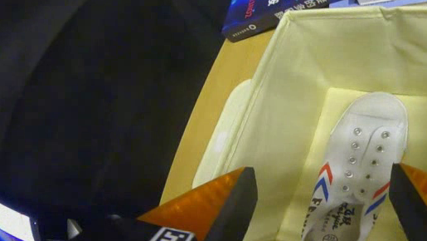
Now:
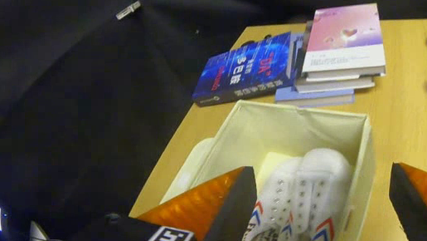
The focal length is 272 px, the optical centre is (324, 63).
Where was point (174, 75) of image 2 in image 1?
[201, 19]
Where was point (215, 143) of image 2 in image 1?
[257, 83]
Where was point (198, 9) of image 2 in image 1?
out of view
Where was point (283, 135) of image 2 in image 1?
[356, 58]
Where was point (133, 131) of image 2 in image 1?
[161, 88]
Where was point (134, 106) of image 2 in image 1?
[160, 60]
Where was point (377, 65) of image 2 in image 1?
out of view
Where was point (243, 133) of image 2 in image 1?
[295, 62]
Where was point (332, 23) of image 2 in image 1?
out of view
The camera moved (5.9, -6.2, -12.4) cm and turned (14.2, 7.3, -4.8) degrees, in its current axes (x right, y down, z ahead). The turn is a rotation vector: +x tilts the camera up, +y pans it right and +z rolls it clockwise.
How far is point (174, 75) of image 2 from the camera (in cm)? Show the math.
Match in image 1: (201, 19)
Lens distortion: too large to triangulate
Estimated depth: about 102.6 cm
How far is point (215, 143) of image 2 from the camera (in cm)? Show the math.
Match in image 1: (257, 83)
Lens distortion: too large to triangulate
Estimated depth: about 33.0 cm
